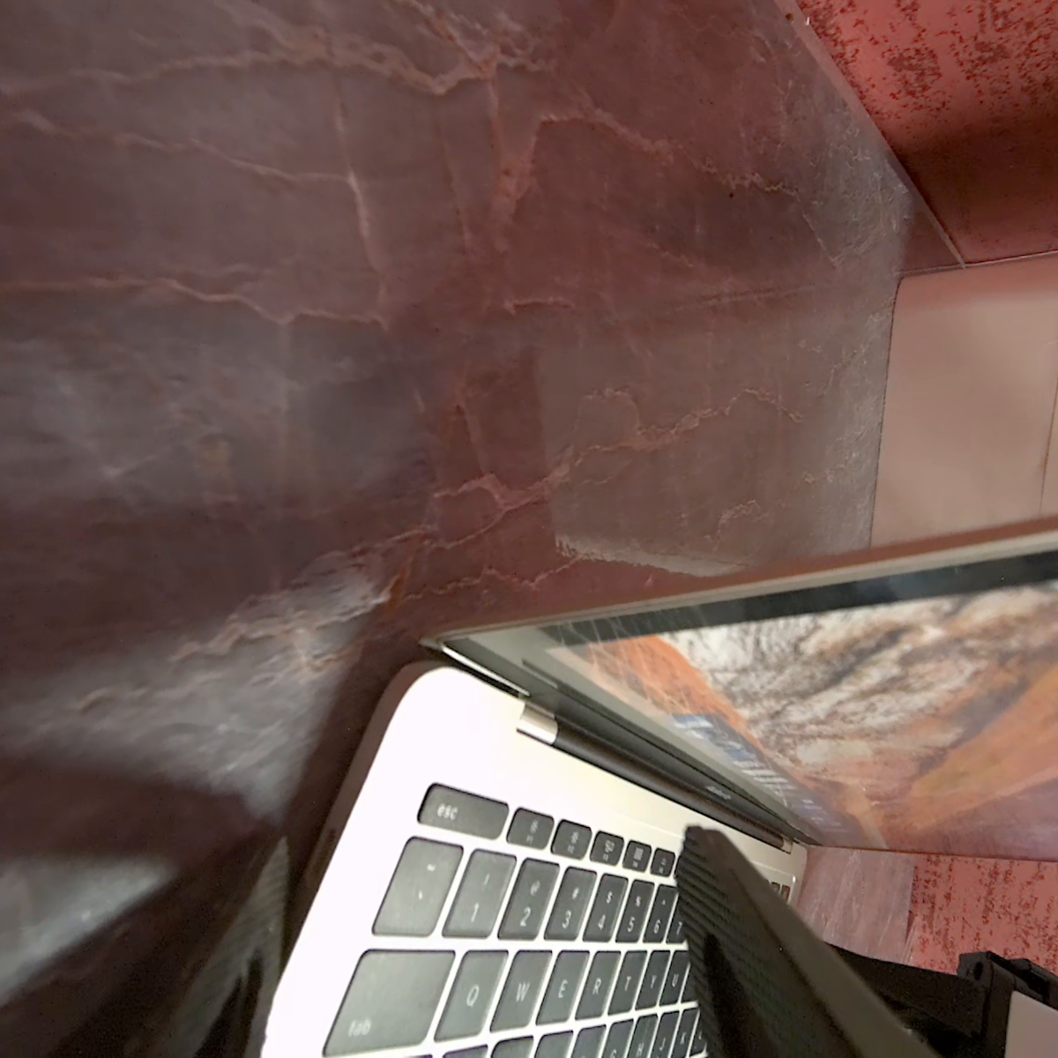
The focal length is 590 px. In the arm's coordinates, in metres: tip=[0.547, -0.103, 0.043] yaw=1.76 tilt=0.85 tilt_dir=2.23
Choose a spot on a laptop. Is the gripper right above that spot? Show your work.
Laptop: pixel (1040, 689)
Where the gripper would land: (413, 812)
Offset right in the image ≈ 0.076 m
Offset up in the image ≈ 0.022 m
Image right, in the arm's axes = (cos(yaw), sin(yaw)) = (cos(1.76), sin(1.76)) = (-0.188, 0.982)
Image up, in the arm's axes = (-sin(yaw), cos(yaw)) = (-0.982, -0.188)
Move = offset right × image right + offset up × image up = 0.076 × (-0.188, 0.982) + 0.022 × (-0.982, -0.188) = (-0.036, 0.070) m
New position = tip + move = (0.547, -0.103) + (-0.036, 0.070) = (0.511, -0.033) m
Distance to move = √((-0.036)² + 0.070²) = 0.079 m
Lined up (within 0.02 m)? 0.079 ≥ 0.02, so no
